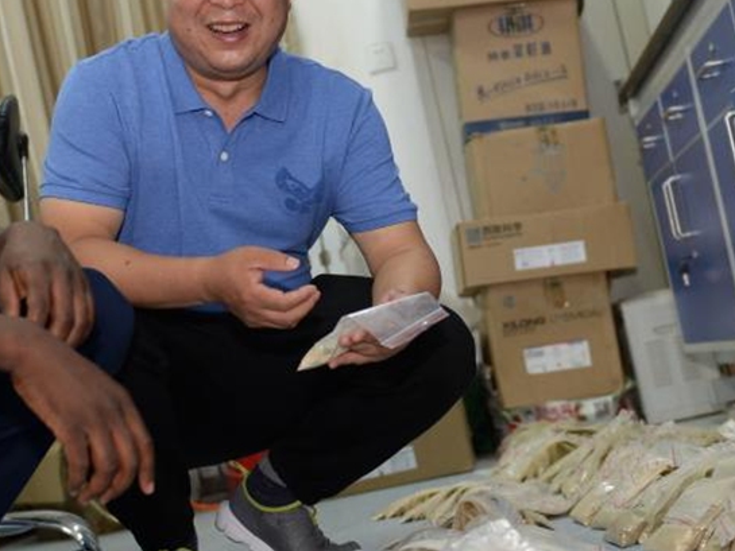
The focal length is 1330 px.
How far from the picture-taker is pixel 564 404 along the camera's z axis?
347 centimetres

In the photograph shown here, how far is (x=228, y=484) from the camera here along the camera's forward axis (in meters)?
3.57

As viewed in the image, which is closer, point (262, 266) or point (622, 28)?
point (262, 266)

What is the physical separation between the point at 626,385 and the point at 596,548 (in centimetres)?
221

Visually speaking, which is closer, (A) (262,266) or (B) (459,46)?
(A) (262,266)

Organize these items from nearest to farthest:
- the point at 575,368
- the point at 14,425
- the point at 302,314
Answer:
the point at 14,425 < the point at 302,314 < the point at 575,368

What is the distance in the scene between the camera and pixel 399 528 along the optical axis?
2200 millimetres

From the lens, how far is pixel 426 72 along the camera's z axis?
4069 mm

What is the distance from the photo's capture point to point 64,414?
1122mm

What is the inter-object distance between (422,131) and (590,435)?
1794 millimetres

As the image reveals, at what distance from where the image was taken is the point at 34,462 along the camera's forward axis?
1.32 m

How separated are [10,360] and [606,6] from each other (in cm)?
326

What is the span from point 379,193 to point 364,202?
0.02 metres

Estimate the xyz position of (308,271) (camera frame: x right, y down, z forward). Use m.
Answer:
(-0.09, -0.01, 1.91)

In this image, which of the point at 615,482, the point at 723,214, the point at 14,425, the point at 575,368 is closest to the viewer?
the point at 14,425

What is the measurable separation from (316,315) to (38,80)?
7.86ft

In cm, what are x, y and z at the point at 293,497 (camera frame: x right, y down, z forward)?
(-10, 30, 180)

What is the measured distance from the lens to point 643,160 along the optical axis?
3679mm

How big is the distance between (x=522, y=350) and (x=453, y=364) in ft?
5.77

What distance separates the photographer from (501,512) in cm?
183

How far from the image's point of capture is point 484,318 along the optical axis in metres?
3.55

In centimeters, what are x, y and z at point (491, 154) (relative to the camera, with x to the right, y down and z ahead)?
(33, -32, 357)

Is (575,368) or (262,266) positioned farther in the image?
(575,368)
